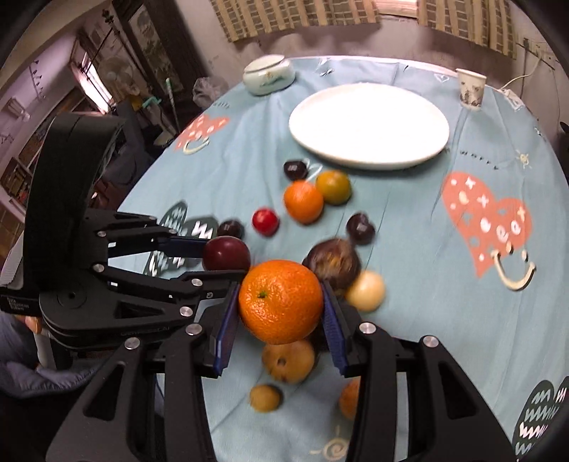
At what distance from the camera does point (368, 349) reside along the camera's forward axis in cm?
6.7

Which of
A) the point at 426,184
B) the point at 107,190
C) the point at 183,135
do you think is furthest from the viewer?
the point at 107,190

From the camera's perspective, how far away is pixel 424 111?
0.886ft

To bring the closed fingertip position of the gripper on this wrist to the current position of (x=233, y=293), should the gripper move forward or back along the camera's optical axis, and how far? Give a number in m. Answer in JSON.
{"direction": "back", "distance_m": 0.022}

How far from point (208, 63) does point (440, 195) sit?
1755 millimetres

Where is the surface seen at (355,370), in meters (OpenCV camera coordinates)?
(0.026, 0.048, 0.062)

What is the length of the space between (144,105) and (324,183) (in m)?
1.811

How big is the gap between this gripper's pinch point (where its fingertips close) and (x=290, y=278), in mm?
32

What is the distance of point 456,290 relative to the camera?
0.526 ft

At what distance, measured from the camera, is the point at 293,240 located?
0.805ft

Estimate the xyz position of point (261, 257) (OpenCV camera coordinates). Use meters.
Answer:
(-0.023, 0.028, 0.246)

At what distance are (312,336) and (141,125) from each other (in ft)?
10.894

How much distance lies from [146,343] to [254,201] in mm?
243

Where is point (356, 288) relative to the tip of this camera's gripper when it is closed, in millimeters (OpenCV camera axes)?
(61, 10, 41)

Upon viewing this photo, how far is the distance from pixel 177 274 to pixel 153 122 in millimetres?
2895

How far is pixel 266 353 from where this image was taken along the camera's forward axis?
16.5cm

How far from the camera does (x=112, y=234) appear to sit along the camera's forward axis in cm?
12.2

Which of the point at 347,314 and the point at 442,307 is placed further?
the point at 442,307

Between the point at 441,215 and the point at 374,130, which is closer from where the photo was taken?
the point at 441,215

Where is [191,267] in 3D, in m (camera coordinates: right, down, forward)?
(-0.117, 0.046, 0.264)

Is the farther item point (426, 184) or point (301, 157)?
point (301, 157)

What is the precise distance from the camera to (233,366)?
0.188 meters

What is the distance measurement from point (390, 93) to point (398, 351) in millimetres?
428

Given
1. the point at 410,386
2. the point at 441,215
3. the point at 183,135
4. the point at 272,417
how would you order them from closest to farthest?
the point at 410,386 → the point at 272,417 → the point at 441,215 → the point at 183,135

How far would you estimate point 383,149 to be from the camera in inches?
10.50

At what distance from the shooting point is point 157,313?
8.8cm

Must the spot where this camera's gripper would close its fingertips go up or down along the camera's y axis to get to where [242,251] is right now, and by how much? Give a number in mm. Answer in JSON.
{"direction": "up", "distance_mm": 22}
